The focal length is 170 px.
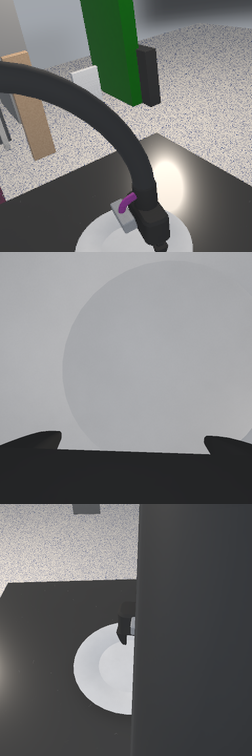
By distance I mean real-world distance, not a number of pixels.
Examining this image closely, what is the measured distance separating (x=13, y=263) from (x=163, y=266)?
9.0 centimetres

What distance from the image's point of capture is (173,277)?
0.367 feet

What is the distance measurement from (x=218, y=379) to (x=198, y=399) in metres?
0.018

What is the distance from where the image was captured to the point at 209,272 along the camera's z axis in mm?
113

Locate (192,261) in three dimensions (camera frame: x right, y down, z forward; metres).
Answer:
(0.041, -0.072, 0.111)

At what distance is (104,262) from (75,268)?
0.018 meters

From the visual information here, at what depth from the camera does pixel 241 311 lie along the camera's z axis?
0.384ft

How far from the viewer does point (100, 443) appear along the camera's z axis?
4.92 inches

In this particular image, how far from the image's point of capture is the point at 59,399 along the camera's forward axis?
0.118 meters

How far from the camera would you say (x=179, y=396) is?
0.403 ft

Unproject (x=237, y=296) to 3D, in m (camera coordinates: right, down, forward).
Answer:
(0.070, -0.052, 0.116)

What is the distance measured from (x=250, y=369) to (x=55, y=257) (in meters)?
0.142

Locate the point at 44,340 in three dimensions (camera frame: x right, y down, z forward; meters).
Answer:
(-0.053, -0.024, 0.109)

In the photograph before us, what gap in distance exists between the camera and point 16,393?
0.357 ft

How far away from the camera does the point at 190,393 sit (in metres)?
0.123

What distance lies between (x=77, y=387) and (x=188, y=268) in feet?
0.342

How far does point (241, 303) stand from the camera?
0.116m
